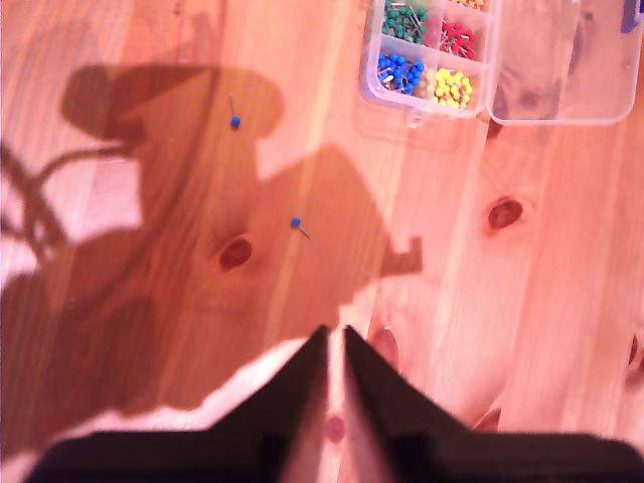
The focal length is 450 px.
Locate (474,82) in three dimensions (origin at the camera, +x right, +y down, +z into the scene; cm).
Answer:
(7.7, -8.5, 24.1)

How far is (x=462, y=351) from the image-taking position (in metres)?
0.253

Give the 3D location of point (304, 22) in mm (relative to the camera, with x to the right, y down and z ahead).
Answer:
(-12, -106, 218)

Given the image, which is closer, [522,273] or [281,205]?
[281,205]

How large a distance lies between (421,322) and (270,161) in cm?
11.6

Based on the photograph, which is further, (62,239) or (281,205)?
(281,205)

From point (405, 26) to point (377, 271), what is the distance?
124 mm

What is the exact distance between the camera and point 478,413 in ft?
0.847

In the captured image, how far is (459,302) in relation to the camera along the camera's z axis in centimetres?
25.2

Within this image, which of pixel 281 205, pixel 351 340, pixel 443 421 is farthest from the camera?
pixel 281 205

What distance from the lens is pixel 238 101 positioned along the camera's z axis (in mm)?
210

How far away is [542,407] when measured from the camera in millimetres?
272

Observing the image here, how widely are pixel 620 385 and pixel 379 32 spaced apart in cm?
26.2

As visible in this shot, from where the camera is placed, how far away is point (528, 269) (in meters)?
0.266

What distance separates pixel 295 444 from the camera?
7.6 centimetres

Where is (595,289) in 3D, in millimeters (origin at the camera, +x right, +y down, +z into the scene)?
(164, 28, 283)

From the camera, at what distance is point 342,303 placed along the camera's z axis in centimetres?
22.9

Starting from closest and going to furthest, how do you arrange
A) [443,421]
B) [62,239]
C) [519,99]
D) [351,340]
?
[443,421] → [351,340] → [62,239] → [519,99]

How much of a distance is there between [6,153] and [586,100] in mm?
302

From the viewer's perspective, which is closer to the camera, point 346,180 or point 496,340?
point 346,180

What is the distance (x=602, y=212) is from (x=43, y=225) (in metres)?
0.300

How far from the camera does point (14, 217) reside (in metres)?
0.183

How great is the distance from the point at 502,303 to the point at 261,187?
0.498 ft
